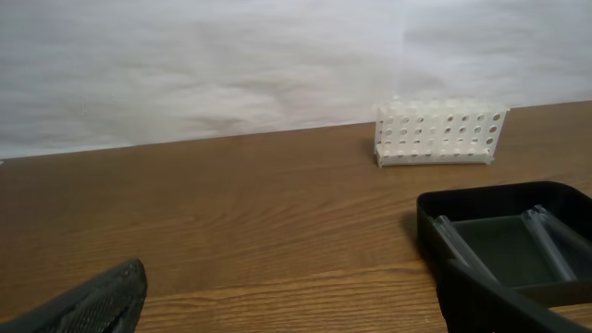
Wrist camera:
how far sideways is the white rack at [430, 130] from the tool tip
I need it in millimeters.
195 mm right
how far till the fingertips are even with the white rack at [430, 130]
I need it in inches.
15.1 in
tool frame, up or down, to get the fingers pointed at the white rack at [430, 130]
down
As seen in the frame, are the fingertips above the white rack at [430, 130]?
no
